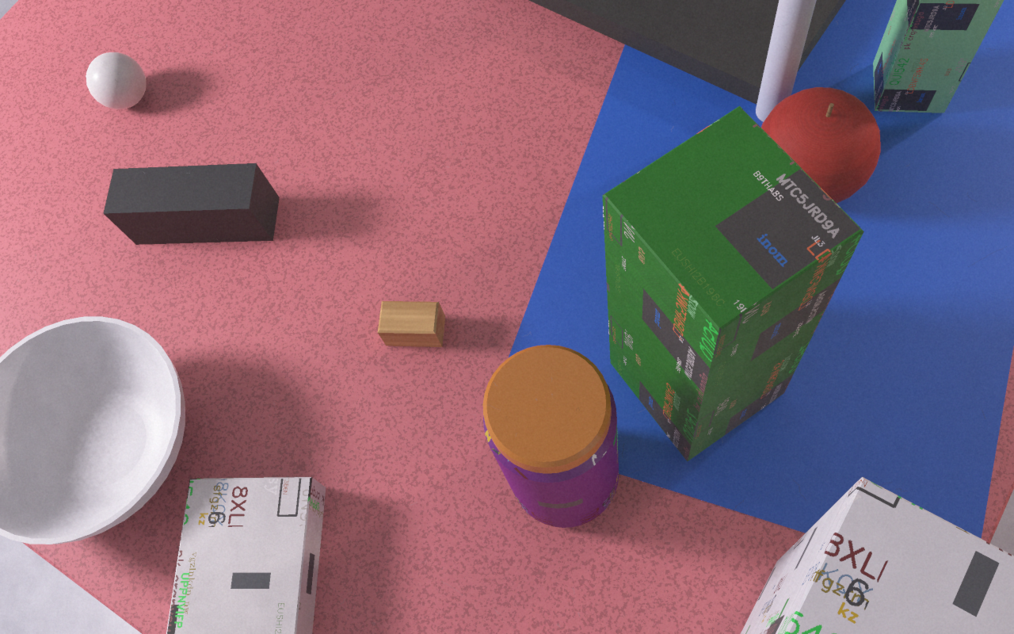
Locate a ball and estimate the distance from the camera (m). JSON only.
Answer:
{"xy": [116, 80], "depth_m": 0.643}

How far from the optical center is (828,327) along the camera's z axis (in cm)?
54.6

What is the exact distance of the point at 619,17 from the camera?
63.2 centimetres

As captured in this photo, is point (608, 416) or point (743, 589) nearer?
point (608, 416)

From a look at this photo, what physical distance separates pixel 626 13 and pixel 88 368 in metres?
0.42

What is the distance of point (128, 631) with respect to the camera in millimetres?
1233

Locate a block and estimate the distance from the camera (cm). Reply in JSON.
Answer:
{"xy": [411, 323], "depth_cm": 55.3}

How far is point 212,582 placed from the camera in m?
0.50

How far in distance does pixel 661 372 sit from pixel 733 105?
243 mm

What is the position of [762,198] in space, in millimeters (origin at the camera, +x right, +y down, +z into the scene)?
(101, -47, 363)

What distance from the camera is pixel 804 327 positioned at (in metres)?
0.43

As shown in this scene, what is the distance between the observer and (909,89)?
0.57 metres

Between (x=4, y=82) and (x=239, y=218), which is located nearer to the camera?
(x=239, y=218)

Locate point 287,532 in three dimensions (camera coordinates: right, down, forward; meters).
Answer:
(-0.121, 0.119, 0.508)

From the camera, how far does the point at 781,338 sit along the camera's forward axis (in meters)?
0.42

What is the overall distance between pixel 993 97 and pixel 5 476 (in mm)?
659

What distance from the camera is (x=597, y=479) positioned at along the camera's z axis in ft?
1.44

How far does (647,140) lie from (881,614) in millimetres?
380

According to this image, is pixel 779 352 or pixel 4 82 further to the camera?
pixel 4 82
